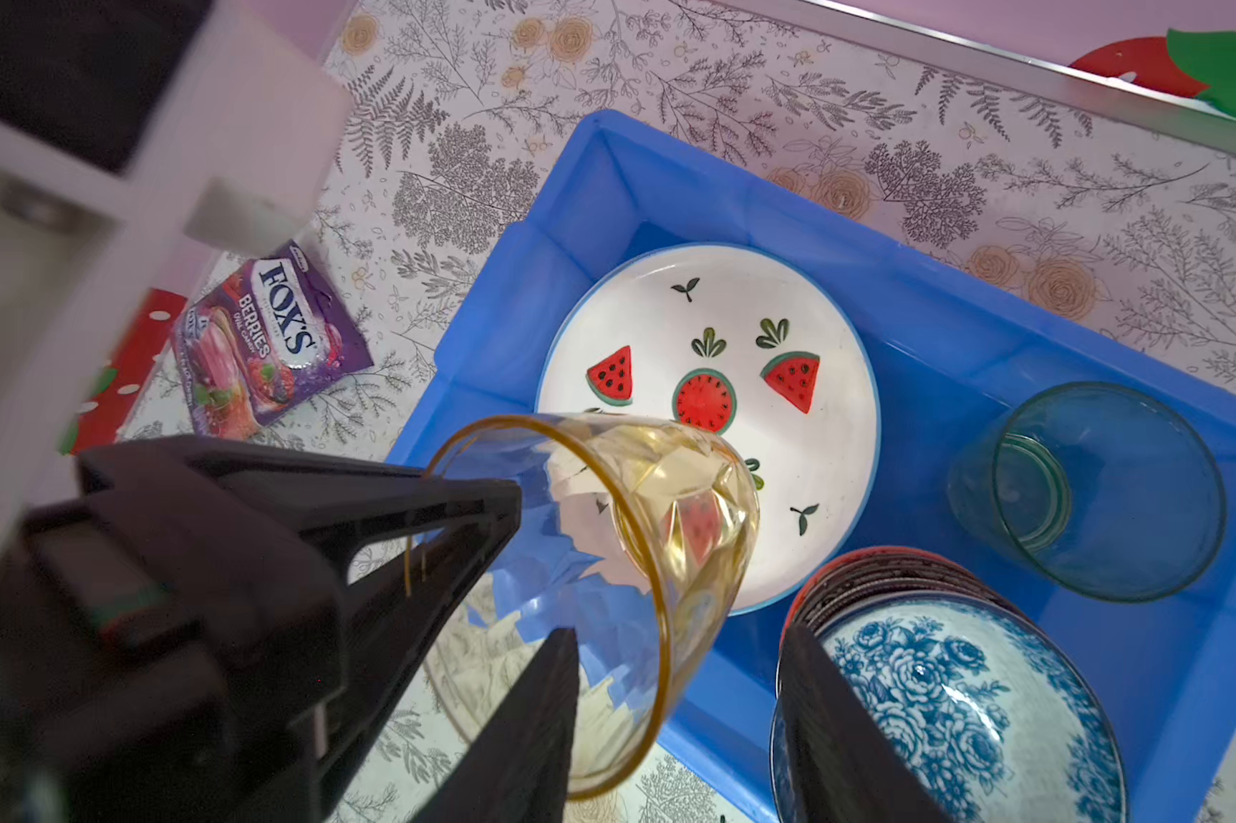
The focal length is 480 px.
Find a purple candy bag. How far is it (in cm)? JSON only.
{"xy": [265, 341], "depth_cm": 38.1}
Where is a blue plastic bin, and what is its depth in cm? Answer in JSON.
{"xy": [967, 350], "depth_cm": 26.1}
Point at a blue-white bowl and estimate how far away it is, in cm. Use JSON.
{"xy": [985, 711], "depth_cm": 20.3}
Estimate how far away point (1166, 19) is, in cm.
29.1
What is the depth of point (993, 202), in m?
0.320
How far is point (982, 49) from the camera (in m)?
0.353
